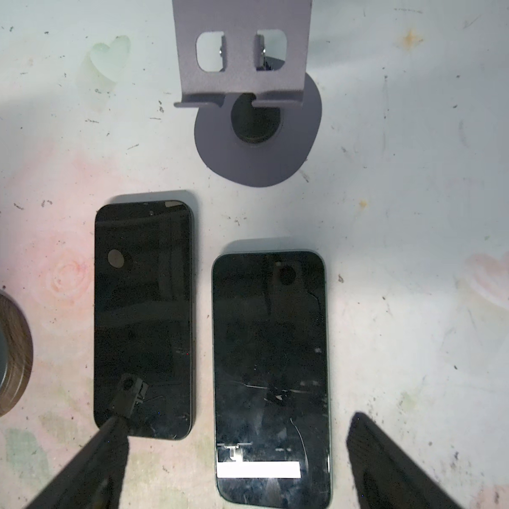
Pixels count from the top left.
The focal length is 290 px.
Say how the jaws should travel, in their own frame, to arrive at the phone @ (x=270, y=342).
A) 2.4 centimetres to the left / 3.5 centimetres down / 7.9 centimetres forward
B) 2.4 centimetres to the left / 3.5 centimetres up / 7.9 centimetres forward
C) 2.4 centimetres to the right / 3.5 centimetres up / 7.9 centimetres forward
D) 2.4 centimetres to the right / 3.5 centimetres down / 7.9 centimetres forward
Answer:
D
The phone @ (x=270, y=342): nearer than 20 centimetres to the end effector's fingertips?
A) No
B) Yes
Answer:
B
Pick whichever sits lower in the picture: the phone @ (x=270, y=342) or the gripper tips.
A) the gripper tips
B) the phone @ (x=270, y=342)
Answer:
A
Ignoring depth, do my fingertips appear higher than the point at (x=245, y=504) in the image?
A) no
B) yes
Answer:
B
